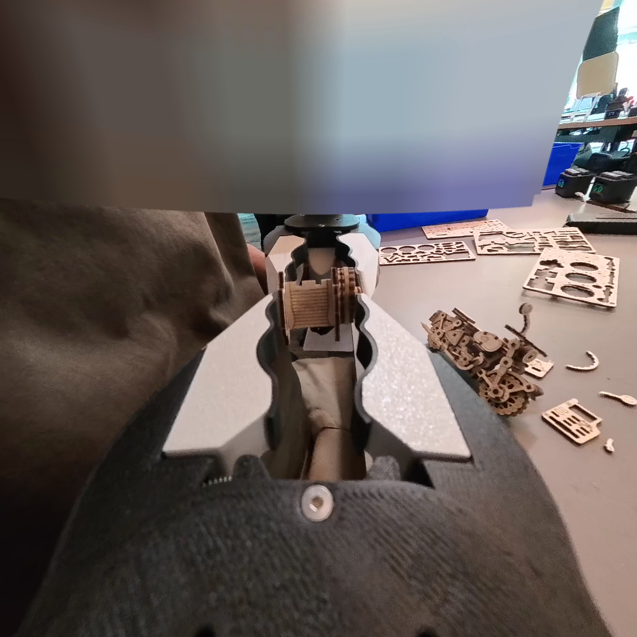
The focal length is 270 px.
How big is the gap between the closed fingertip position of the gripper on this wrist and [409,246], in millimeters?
468

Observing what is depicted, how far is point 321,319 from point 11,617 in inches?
6.40

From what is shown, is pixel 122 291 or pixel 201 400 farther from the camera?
pixel 122 291

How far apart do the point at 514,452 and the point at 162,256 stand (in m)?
0.190

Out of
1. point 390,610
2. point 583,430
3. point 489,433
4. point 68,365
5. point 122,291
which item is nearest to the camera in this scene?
point 390,610

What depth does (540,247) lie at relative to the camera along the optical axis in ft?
1.520

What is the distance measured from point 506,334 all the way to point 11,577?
38.6cm

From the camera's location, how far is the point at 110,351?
0.400 feet

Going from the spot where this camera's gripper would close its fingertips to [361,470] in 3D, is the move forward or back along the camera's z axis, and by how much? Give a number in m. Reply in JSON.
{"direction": "forward", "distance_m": 0.102}

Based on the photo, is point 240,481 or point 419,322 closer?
point 240,481

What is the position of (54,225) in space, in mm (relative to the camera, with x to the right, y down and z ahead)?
(-111, -39, 112)

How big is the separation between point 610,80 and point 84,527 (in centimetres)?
319.3

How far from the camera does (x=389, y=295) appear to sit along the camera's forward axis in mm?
413

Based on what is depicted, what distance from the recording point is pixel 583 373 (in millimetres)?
247

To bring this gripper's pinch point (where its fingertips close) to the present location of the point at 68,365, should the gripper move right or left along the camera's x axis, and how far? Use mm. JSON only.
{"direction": "left", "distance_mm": 97}

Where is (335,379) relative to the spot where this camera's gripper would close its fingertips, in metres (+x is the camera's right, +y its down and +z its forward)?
(0.024, 0.101, 0.225)

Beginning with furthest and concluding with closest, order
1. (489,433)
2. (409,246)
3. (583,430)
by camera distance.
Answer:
(409,246) → (583,430) → (489,433)

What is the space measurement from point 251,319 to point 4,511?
93 millimetres

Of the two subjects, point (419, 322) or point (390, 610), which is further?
point (419, 322)

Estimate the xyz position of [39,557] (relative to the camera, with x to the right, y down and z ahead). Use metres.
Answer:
(-0.093, 0.079, 0.089)

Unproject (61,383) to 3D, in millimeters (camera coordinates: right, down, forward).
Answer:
(-95, 24, 98)

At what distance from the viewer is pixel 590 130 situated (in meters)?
2.001

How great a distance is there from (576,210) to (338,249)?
717 mm

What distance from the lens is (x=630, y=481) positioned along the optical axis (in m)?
0.174

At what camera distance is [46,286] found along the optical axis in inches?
4.19

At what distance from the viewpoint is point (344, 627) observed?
0.037m

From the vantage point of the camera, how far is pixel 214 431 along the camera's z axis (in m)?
0.066
